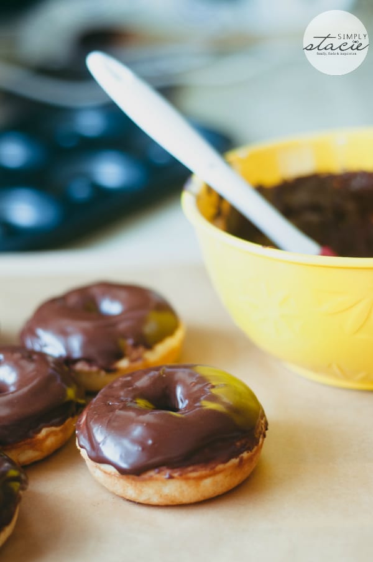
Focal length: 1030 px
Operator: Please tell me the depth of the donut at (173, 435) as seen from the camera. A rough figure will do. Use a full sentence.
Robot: From the lens, the donut at (173, 435) is about 42 cm away.
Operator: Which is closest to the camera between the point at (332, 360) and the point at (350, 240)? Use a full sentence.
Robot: Of the point at (350, 240) and the point at (332, 360), the one nearer the lens is the point at (332, 360).
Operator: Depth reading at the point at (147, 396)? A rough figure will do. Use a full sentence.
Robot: The camera sees the point at (147, 396) at a depth of 46 cm.
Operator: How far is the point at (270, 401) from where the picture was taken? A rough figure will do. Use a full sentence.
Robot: The photo places the point at (270, 401) at a depth of 50 cm.
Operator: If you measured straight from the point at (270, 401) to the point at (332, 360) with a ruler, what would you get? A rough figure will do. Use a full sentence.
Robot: Measured point to point, the point at (270, 401) and the point at (332, 360) are 4 cm apart.
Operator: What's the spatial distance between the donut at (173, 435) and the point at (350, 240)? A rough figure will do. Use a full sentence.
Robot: A straight line from the donut at (173, 435) to the point at (350, 240) would be 19 cm long.
